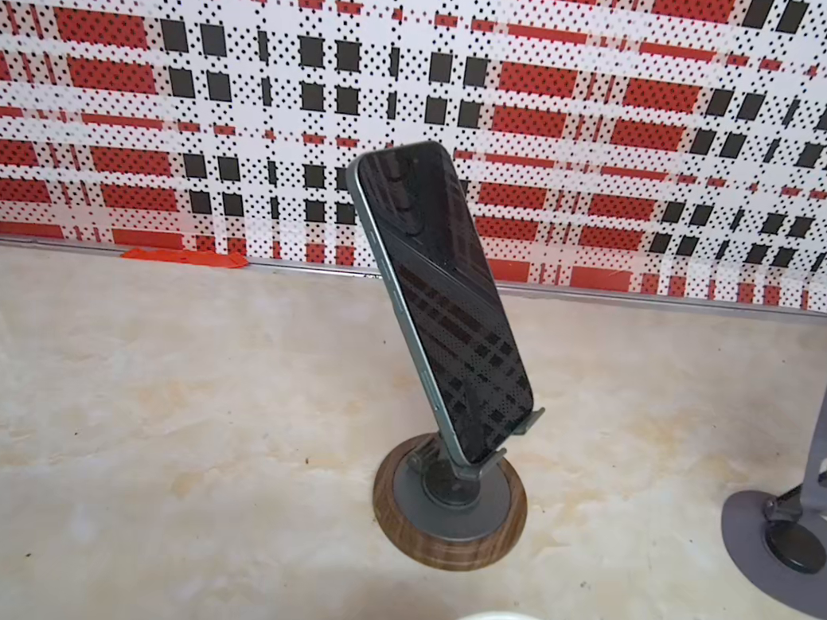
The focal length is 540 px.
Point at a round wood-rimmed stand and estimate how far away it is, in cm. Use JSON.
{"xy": [452, 520], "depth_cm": 30.5}
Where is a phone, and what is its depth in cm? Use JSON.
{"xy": [404, 182], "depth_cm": 25.3}
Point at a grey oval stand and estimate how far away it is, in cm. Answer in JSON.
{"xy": [792, 554], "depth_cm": 32.4}
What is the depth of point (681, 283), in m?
0.596
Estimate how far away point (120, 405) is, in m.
0.358
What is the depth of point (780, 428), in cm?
41.7
